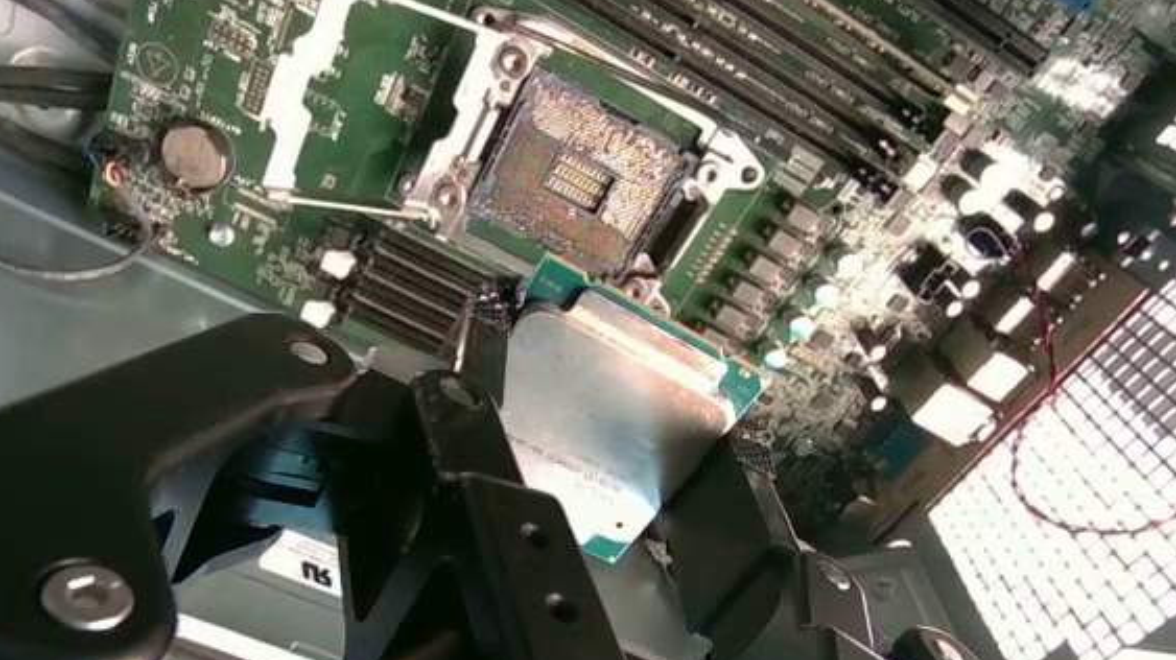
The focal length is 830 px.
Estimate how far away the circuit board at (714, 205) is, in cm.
27.6
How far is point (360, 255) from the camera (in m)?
0.276
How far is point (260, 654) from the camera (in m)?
0.184
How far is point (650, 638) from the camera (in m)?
0.274
